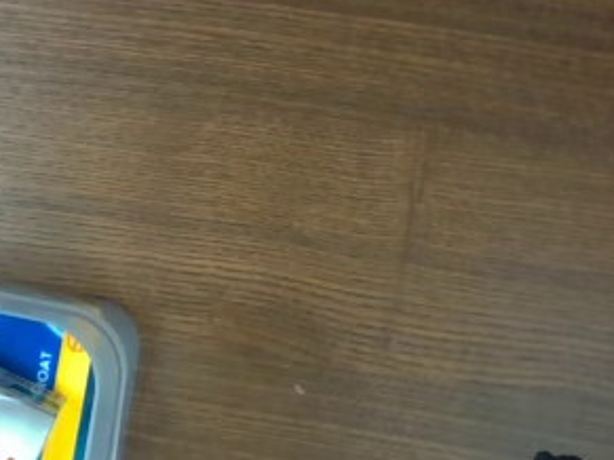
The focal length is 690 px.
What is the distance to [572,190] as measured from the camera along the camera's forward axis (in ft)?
0.99

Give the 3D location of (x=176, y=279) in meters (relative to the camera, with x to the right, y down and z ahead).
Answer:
(-0.057, 0.021, 0.290)

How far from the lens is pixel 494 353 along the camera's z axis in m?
0.30

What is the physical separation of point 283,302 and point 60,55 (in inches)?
5.71

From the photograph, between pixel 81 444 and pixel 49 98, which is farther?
pixel 49 98

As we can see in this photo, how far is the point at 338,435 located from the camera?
29.3cm

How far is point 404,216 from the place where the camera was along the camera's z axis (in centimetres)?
29.6

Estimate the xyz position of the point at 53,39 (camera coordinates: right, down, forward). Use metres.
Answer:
(-0.111, -0.084, 0.288)

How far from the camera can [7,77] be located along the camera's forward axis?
0.940ft

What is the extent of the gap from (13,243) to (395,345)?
0.558 feet

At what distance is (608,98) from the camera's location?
0.30 meters

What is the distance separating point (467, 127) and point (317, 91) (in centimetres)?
6.4

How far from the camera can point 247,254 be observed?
29.2 cm

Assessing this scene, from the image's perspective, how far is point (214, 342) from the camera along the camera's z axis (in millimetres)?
291

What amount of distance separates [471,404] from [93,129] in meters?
0.20

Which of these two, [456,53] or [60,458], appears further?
[456,53]

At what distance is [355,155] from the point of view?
29.5 centimetres

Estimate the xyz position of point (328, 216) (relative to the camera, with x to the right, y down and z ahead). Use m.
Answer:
(0.008, -0.006, 0.294)

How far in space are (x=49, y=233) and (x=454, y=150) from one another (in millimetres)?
177

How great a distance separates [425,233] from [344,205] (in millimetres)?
35
